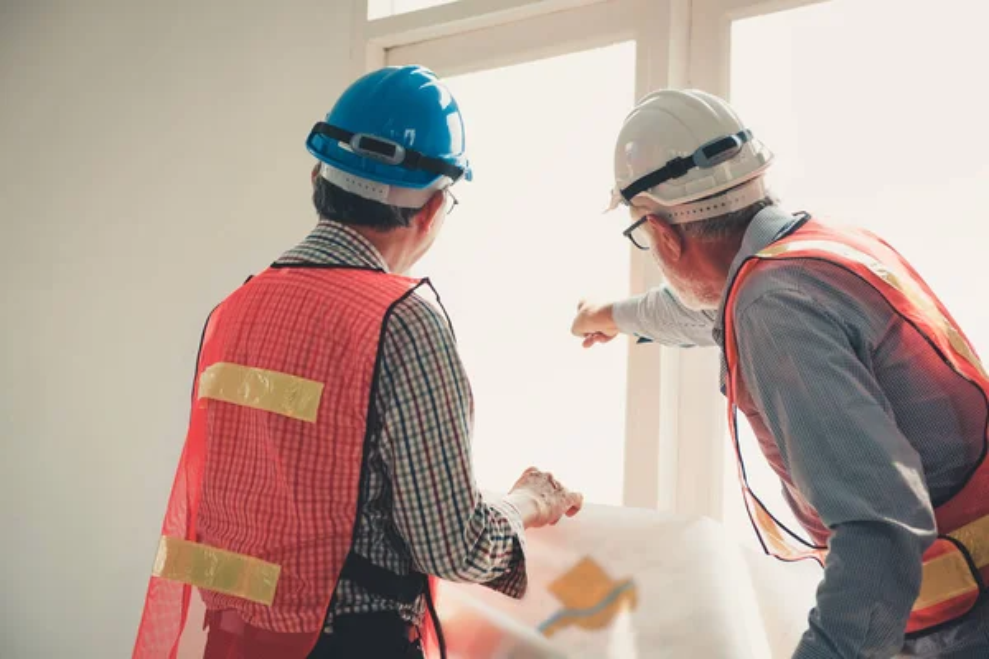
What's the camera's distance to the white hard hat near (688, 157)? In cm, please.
244.5 cm
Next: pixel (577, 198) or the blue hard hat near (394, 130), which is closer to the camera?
The blue hard hat near (394, 130)
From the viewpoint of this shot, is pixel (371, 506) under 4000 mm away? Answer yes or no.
Yes
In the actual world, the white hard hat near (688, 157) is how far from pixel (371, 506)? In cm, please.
77.0 cm
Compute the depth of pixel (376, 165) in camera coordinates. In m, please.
2.461 m
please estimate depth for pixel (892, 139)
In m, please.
3.136 m
